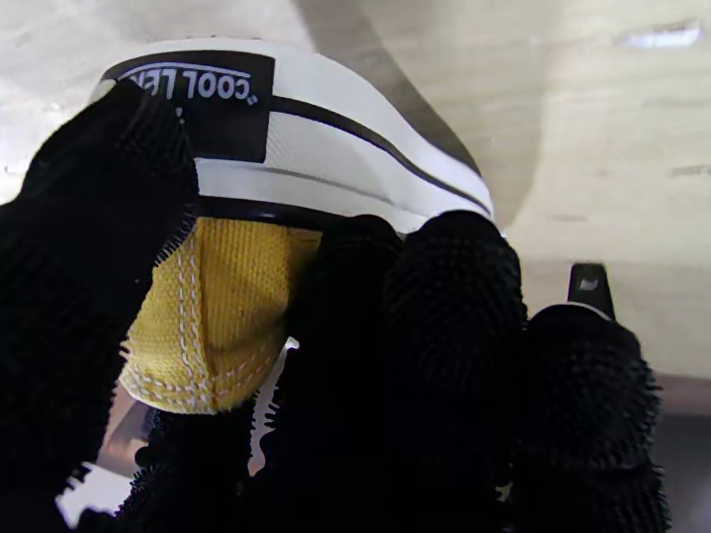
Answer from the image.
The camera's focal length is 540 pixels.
<question>In this picture, how far from the camera is the surface at [464, 97]? [centimetres]</question>
<answer>Depth: 19.1 cm.</answer>
<question>Checking: how far is the surface at [611, 271] from my camera right now? [centimetres]</question>
<answer>That's 29.8 cm.</answer>
<question>Range to the surface at [469, 262]? [centimetres]</question>
<answer>Approximately 9.2 cm.</answer>
<question>Give me the depth of the surface at [248, 371]. [centimetres]</question>
<answer>Roughly 11.3 cm from the viewpoint.</answer>
<question>Tell me how far into the scene the surface at [393, 99] sits, measured from the camera. [centimetres]</question>
<answer>Roughly 19.9 cm.</answer>
<question>In terms of distance to the camera, which is greater: the surface at [279, 190] or the surface at [662, 378]?</question>
<answer>The surface at [662, 378], I'd say.</answer>
